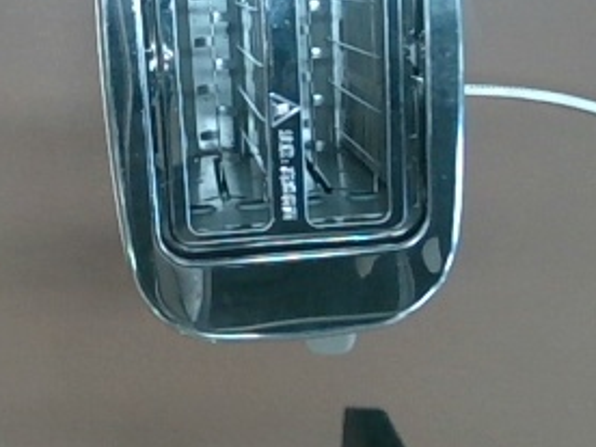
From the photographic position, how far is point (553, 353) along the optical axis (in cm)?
62.4

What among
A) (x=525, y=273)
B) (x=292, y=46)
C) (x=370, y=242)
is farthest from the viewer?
(x=525, y=273)

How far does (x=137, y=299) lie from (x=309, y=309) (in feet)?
0.69

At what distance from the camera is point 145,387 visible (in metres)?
0.58

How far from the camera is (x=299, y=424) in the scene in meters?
0.61

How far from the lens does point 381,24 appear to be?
0.37 metres

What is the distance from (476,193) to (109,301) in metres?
0.26

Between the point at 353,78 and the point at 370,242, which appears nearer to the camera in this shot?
the point at 370,242

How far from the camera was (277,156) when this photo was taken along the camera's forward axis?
1.219 ft

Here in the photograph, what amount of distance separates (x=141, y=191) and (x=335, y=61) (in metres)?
0.13

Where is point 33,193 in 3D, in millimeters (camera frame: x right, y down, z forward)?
(-174, -19, 534)

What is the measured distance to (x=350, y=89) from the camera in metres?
0.42

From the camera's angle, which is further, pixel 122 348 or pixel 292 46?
pixel 122 348

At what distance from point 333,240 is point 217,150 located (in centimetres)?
6.7

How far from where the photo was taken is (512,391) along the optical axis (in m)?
0.63

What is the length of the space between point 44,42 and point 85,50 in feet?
0.09

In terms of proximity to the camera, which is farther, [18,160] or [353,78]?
[18,160]

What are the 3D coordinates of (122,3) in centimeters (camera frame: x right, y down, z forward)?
(-7.3, -9.2, 33.8)

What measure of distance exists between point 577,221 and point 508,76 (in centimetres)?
11.1

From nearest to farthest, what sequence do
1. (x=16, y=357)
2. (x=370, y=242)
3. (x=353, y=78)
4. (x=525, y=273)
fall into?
(x=370, y=242) → (x=353, y=78) → (x=16, y=357) → (x=525, y=273)

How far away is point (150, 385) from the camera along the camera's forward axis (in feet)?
1.92

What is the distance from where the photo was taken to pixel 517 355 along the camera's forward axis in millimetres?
620

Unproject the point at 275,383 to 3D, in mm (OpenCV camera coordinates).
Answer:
(-18, 109, 599)
